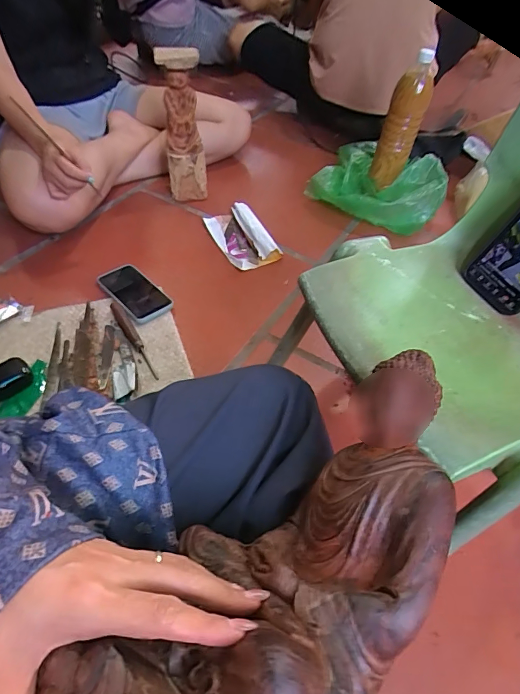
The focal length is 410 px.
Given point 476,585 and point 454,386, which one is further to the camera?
point 476,585

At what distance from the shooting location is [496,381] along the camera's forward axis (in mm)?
391

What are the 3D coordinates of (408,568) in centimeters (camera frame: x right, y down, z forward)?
(8.8, 13.1, 24.1)

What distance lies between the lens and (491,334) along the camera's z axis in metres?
0.45

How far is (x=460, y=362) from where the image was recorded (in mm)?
402

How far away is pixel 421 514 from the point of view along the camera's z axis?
25.6 centimetres

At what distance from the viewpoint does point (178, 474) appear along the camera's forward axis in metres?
0.35

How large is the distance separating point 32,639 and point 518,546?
1.846 feet

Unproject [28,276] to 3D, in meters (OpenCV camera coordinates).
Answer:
(-0.446, -0.136, 0.789)

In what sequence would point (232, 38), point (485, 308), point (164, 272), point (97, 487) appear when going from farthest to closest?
point (232, 38)
point (164, 272)
point (485, 308)
point (97, 487)

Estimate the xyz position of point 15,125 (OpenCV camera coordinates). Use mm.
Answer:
(-436, -395, 729)

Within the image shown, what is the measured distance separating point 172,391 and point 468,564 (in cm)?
43.0

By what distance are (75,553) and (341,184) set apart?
38.23 inches

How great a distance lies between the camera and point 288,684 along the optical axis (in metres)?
0.18

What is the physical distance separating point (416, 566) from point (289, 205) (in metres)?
0.91

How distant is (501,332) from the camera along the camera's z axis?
0.45 m

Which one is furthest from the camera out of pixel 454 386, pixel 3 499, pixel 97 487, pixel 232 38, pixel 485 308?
pixel 232 38

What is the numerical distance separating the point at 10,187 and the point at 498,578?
99.0 cm

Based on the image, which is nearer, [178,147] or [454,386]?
[454,386]

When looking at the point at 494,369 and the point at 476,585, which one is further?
the point at 476,585

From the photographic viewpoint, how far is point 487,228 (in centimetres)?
49.3

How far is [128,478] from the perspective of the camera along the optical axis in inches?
12.64

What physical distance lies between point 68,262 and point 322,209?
586 millimetres
